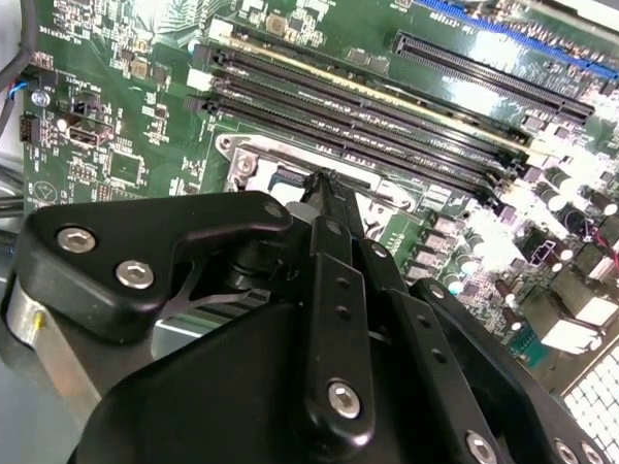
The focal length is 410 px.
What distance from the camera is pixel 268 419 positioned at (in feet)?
0.208

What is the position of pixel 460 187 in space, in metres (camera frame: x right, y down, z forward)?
(0.074, -0.022, 0.201)

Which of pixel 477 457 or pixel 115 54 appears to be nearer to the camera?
pixel 477 457

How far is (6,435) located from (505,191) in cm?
24.7

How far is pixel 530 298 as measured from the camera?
236 millimetres

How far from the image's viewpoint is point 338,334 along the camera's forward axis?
7.6 centimetres

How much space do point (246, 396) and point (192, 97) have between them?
0.138 meters

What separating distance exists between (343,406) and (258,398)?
1.4 cm

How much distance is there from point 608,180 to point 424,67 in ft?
0.361

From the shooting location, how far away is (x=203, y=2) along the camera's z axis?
0.167m

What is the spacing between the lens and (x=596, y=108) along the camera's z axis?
0.185 m

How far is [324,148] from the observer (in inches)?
7.69

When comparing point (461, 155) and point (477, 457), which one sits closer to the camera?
point (477, 457)

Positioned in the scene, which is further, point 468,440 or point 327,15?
point 327,15

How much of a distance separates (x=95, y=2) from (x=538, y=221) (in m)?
0.234

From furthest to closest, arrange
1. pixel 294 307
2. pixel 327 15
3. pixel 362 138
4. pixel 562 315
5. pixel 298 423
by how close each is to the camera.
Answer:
pixel 562 315 → pixel 362 138 → pixel 327 15 → pixel 294 307 → pixel 298 423

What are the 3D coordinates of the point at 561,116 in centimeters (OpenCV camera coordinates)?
(10.9, -5.0, 17.7)

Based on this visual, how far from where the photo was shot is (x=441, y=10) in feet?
0.537

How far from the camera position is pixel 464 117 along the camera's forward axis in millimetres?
186

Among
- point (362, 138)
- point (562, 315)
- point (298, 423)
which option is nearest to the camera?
point (298, 423)

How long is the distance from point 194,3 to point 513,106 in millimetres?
147

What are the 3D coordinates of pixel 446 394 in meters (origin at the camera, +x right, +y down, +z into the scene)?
(0.025, 0.029, 0.074)

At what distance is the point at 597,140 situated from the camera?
0.192m
